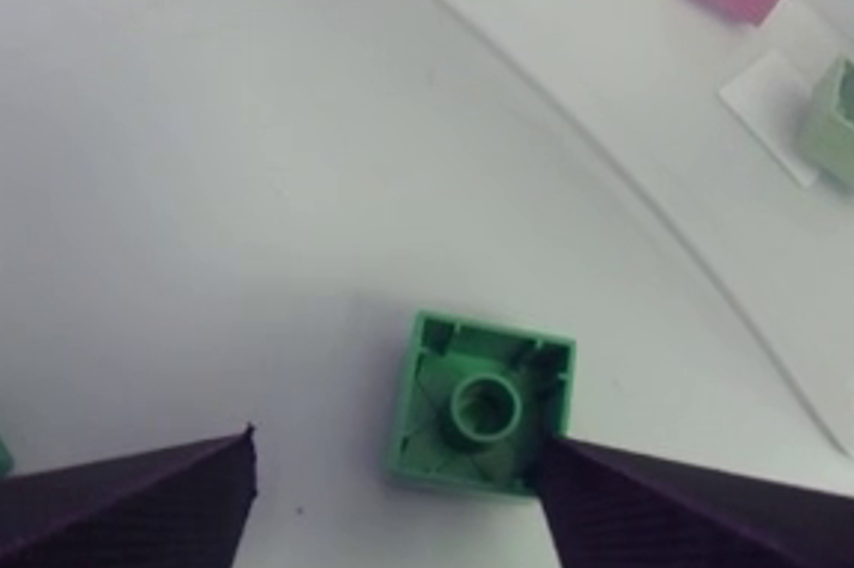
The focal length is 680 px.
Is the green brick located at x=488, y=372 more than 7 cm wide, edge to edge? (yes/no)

No.

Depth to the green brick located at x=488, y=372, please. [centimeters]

12.5 cm or so.

